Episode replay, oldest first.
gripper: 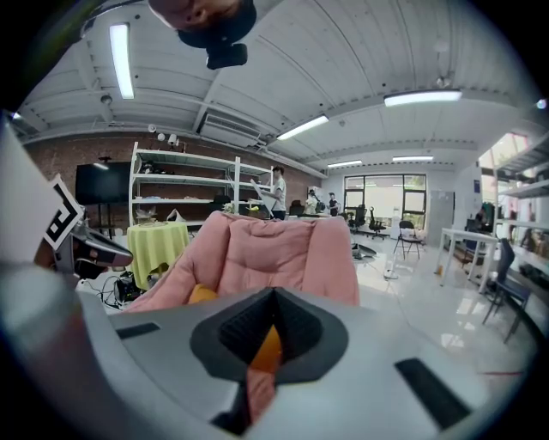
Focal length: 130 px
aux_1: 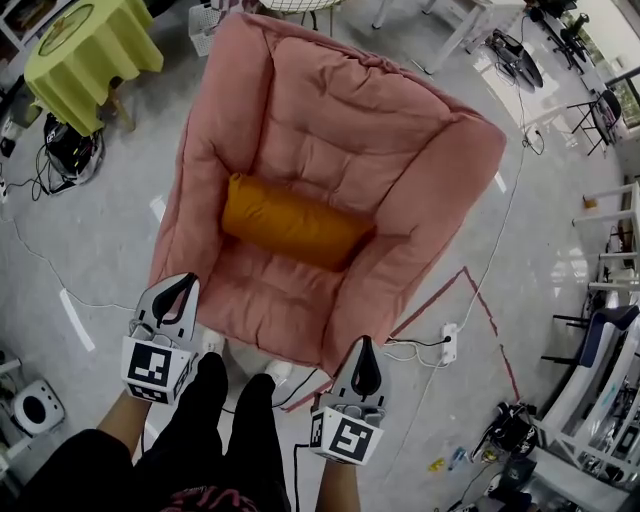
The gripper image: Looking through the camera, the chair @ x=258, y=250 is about fifty centimetres away.
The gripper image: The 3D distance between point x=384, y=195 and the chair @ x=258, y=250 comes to five hundred forty-four centimetres.
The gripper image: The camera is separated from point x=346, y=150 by three hundred forty-four centimetres.
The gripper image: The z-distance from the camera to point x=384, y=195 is three hundred ninety-four centimetres.
